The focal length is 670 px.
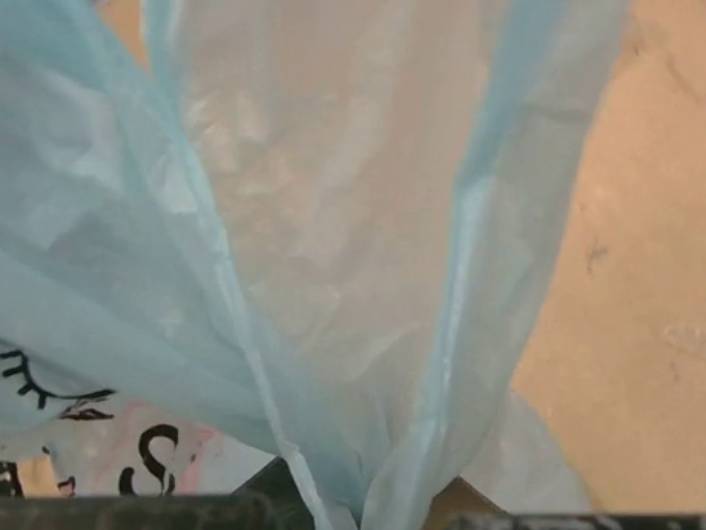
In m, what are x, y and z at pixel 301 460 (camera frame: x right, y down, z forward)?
(-0.008, 0.029, 0.098)

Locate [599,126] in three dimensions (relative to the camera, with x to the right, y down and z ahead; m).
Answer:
(0.138, -0.077, 0.371)

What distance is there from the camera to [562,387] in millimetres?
322

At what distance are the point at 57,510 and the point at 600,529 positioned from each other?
0.028 meters

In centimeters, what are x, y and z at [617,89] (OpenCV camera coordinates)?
(15.0, -9.9, 37.6)

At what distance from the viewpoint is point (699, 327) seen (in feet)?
1.012

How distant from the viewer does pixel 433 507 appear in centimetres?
8.0

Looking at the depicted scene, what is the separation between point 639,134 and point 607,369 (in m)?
0.133

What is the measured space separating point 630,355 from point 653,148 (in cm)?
11.6

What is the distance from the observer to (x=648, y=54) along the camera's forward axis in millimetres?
379

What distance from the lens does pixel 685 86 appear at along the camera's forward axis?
36.2cm

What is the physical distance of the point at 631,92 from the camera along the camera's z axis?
0.372m

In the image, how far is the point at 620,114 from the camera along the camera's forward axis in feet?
1.213

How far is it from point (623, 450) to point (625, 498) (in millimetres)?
21

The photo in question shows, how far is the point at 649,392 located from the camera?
0.305m

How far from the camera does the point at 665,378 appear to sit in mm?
305
